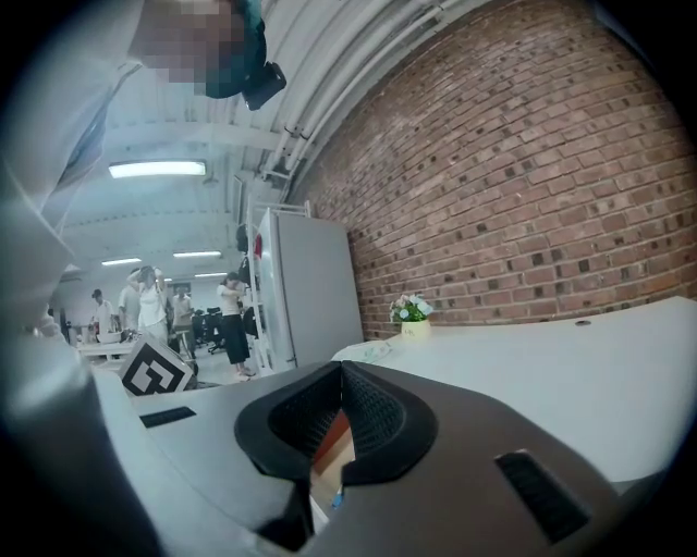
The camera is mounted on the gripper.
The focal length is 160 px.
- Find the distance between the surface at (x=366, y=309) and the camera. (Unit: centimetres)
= 113.1
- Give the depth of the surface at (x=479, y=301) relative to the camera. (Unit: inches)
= 22.9
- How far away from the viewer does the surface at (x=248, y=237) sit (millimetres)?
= 1199
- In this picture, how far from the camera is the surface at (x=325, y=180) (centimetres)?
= 143.0
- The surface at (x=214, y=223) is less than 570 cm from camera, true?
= Yes.
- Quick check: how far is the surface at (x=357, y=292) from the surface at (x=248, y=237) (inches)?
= 38.5
